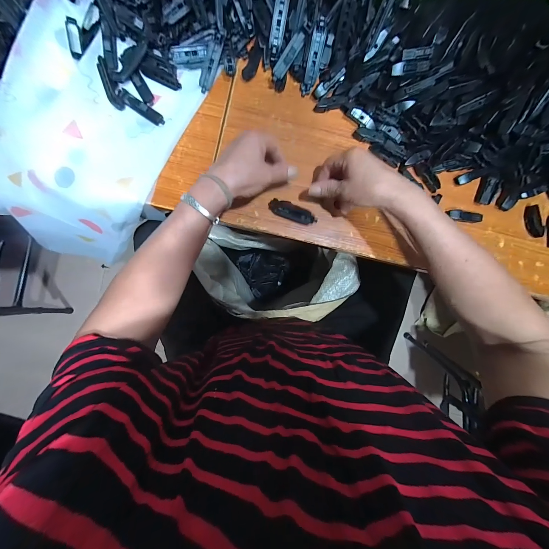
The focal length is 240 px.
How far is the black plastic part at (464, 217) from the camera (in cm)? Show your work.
Endpoints: (446, 213), (482, 220)
True span ≈ 6.1 cm
Apparent span = sqrt((482 - 446)^2 + (220 - 213)^2) = 37 px
Distance from the camera = focal length * true span / apparent span = 240 * 6.1 / 37 = 39.6 cm
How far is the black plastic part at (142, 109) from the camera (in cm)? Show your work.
Endpoints: (120, 93), (164, 124)
True span ≈ 8.3 cm
Apparent span = sqrt((164 - 120)^2 + (124 - 93)^2) = 54 px
Distance from the camera = focal length * true span / apparent span = 240 * 8.3 / 54 = 36.9 cm
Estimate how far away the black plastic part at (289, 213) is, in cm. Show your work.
Endpoints: (268, 203), (316, 221)
True span ≈ 8.1 cm
Apparent span = sqrt((316 - 268)^2 + (221 - 203)^2) = 51 px
Distance from the camera = focal length * true span / apparent span = 240 * 8.1 / 51 = 38.1 cm
